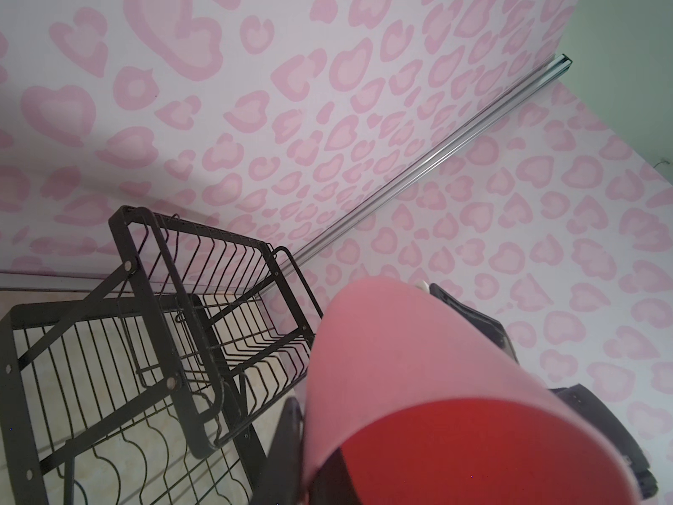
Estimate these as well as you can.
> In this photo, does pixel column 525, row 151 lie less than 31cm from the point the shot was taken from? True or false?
False.
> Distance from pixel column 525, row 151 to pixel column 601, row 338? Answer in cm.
41.5
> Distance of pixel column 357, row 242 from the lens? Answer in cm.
82.7
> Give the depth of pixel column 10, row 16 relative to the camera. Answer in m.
0.182
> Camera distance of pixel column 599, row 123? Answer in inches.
27.8
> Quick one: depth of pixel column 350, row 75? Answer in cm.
42.7
